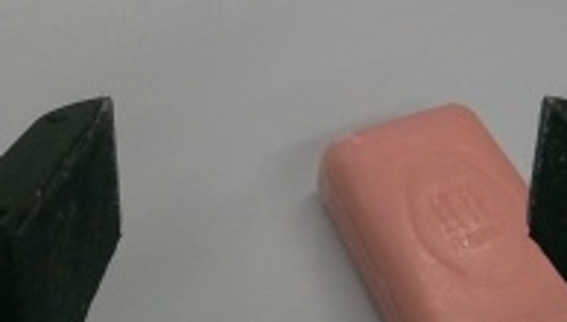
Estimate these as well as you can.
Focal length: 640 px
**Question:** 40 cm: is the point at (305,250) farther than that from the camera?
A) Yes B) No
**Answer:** B) No

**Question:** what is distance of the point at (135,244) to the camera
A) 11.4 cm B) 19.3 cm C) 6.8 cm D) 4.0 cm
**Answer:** B) 19.3 cm

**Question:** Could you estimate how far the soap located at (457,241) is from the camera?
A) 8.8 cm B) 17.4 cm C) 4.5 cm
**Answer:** B) 17.4 cm

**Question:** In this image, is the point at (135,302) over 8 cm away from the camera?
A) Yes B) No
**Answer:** A) Yes

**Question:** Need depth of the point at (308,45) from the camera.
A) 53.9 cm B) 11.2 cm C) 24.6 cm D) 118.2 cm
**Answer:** C) 24.6 cm

